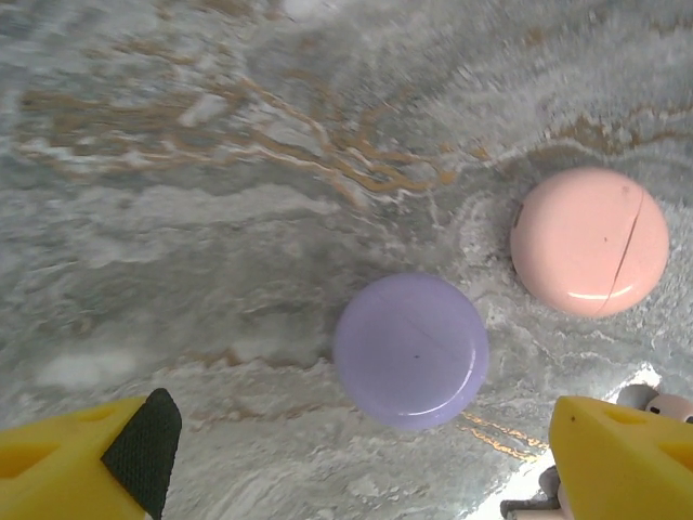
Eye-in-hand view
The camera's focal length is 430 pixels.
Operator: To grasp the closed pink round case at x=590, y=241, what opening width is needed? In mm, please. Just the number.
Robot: 49
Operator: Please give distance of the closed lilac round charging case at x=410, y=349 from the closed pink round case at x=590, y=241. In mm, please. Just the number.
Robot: 66
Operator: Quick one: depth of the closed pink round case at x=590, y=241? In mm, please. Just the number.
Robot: 133
